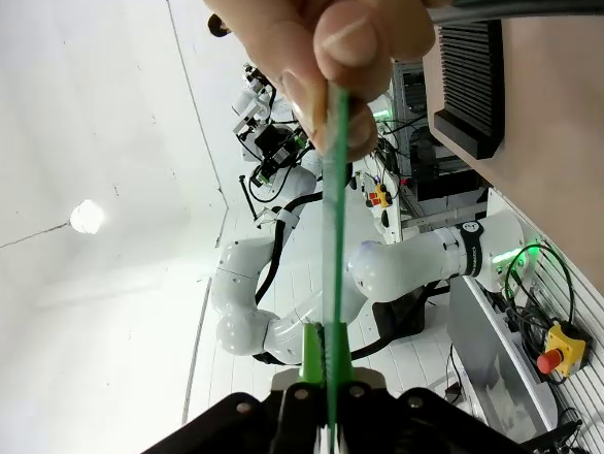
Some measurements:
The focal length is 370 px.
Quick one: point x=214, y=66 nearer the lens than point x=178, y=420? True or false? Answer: False.
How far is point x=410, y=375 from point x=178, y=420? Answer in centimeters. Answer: Close to 178 cm.
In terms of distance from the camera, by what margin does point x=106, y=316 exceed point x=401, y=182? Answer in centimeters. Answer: 167 cm farther.
